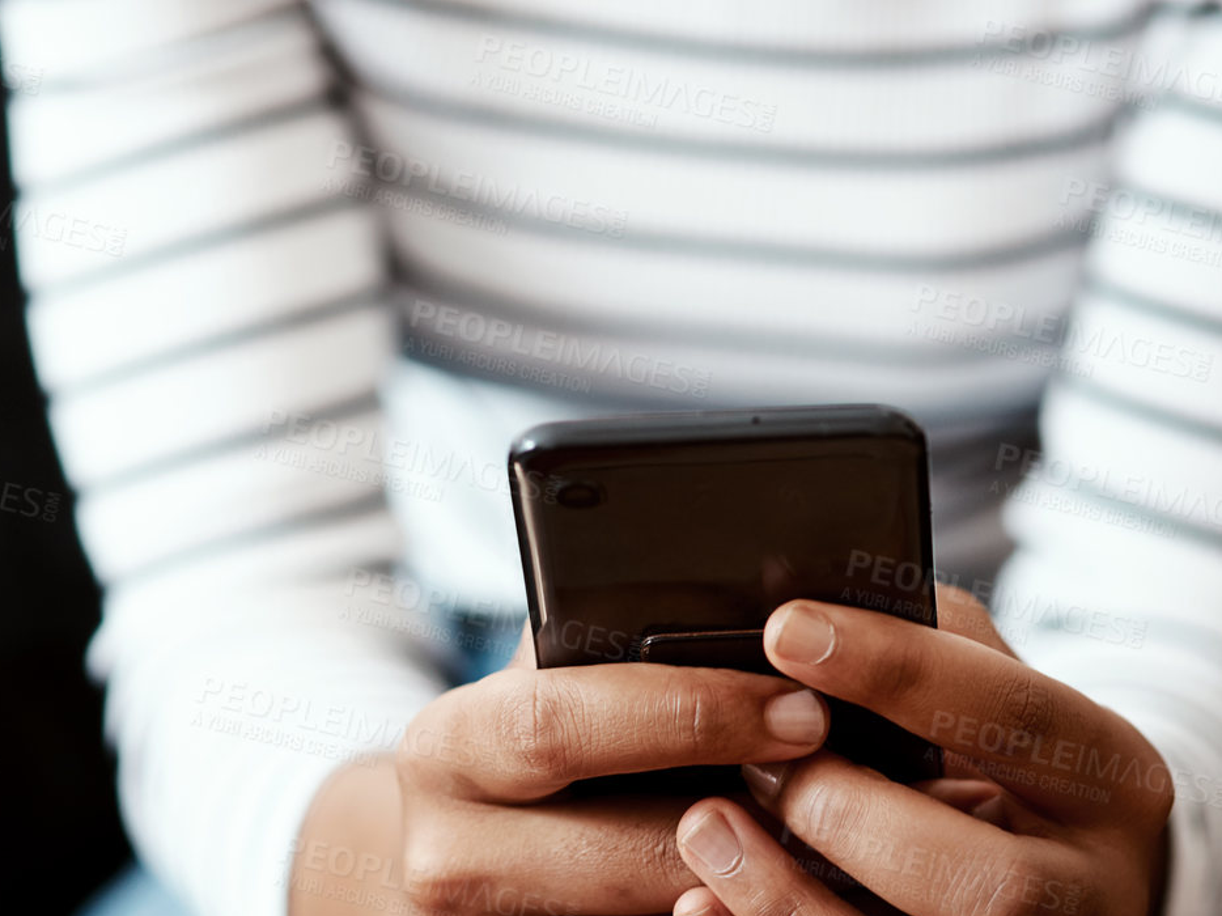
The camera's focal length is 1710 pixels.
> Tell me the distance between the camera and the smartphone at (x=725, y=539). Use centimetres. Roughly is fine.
Its depth is about 29 cm.
